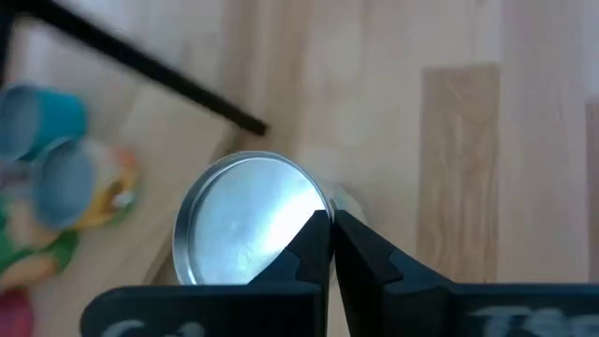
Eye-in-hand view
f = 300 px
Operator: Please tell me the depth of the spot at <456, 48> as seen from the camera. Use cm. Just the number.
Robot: 20.4
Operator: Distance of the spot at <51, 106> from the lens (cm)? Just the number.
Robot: 23.2
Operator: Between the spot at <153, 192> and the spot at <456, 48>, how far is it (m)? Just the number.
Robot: 0.237
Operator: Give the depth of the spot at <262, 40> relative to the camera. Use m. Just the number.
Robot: 0.256
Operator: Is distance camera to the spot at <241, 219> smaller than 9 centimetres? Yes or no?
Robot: no
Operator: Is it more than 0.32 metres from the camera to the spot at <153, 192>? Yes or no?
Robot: no
